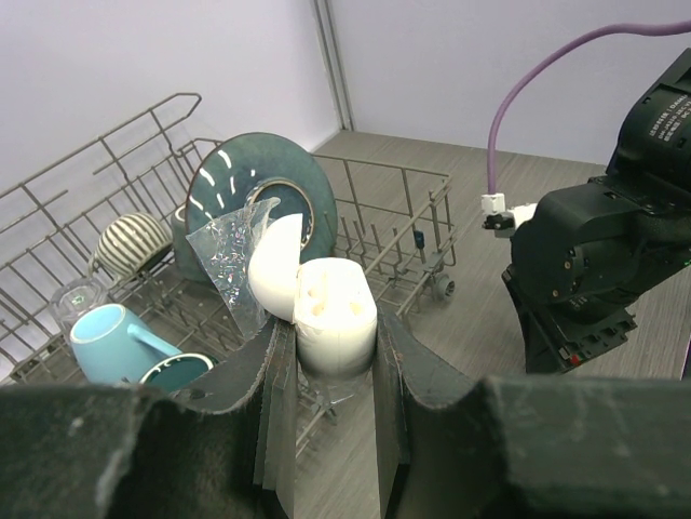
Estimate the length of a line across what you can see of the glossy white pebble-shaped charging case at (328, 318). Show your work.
Actual size ≈ 2.3 cm
Opposite edges: (294, 318), (376, 318)
Size in the image = 376 − 294 = 82 px
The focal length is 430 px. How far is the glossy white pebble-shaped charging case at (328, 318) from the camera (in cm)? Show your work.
Distance = focal length × actual size ÷ size in the image = 430 × 2.3 ÷ 82 = 12.1 cm
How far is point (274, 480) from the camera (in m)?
0.08
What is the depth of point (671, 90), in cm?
25.0
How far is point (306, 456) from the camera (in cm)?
42.0
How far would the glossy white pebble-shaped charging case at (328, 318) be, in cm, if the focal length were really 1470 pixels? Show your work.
Distance = focal length × actual size ÷ size in the image = 1470 × 2.3 ÷ 82 = 41.2 cm
